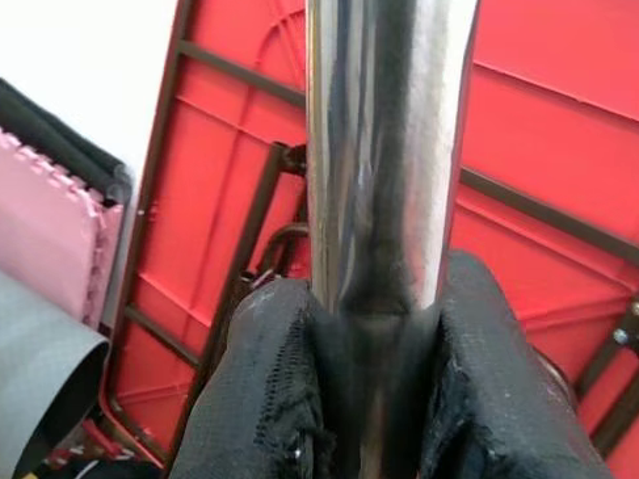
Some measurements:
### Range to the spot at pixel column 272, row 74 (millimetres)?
660 millimetres

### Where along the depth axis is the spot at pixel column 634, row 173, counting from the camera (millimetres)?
481 millimetres

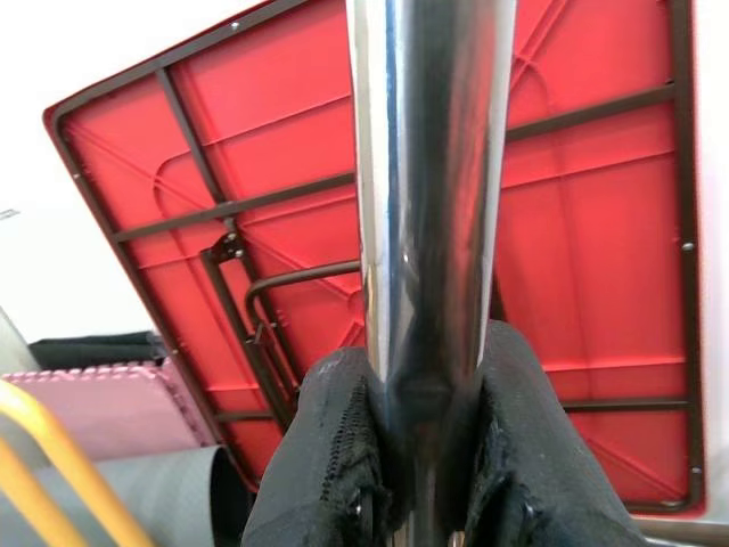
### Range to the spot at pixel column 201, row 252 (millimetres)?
712 millimetres

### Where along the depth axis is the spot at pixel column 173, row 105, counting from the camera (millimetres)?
667 millimetres

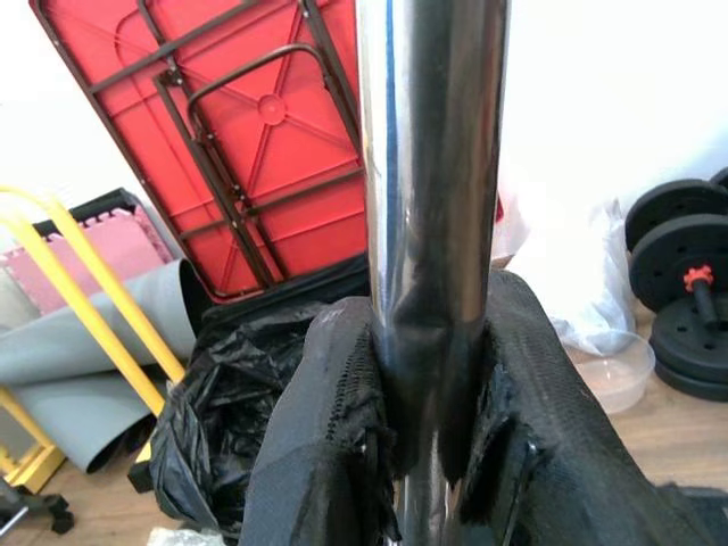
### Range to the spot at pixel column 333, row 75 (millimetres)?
991 millimetres

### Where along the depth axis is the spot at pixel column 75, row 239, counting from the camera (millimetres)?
1061 millimetres

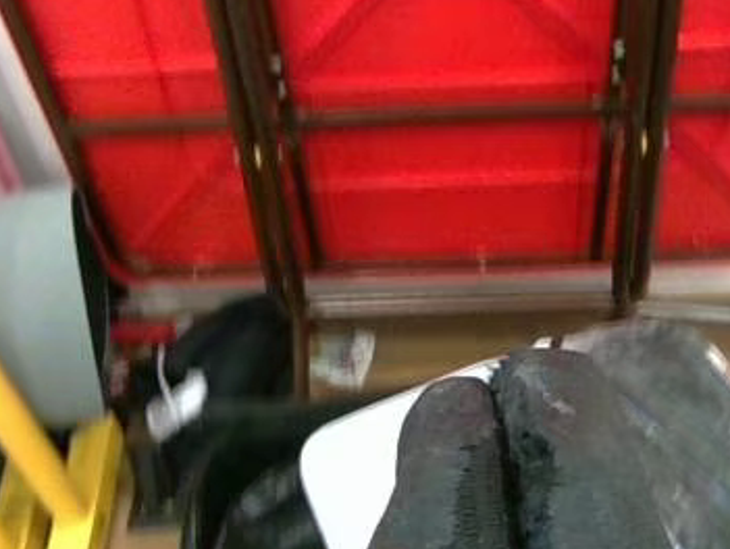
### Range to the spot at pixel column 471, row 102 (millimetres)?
886 millimetres

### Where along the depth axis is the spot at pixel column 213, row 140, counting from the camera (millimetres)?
955 millimetres

